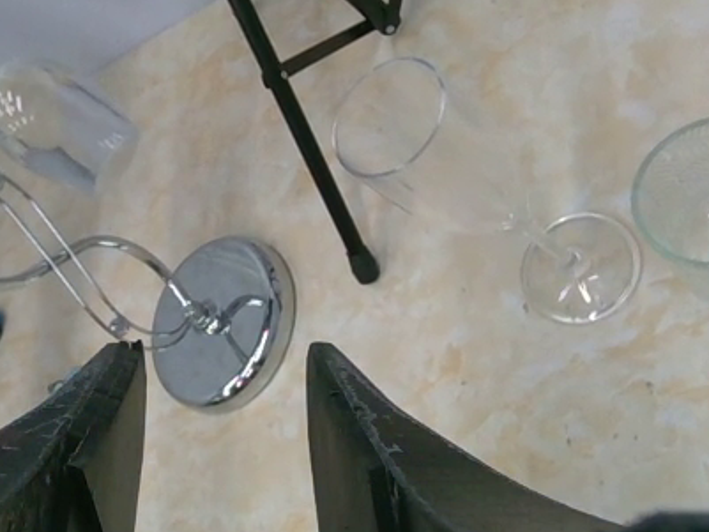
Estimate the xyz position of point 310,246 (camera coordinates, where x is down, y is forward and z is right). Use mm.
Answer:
(-15, 603, -37)

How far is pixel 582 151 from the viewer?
49.9cm

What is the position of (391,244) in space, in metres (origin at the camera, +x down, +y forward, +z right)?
(-0.015, 0.559, 0.024)

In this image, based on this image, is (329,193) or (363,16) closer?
(329,193)

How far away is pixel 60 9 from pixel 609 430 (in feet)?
2.253

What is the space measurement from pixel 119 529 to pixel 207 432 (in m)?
0.512

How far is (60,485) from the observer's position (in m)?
0.079

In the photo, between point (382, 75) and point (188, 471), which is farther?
point (188, 471)

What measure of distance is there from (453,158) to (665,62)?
0.240 metres

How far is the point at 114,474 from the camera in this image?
10.5cm

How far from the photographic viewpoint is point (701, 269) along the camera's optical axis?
32.5cm

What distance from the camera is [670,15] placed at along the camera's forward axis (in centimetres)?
49.3

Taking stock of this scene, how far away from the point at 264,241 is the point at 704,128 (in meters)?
0.368

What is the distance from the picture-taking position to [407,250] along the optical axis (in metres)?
0.550

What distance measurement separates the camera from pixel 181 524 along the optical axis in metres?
0.593

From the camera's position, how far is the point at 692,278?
337 mm

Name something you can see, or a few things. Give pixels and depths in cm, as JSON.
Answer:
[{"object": "rack", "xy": [225, 324], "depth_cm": 60.8}]

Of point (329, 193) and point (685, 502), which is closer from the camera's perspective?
point (685, 502)
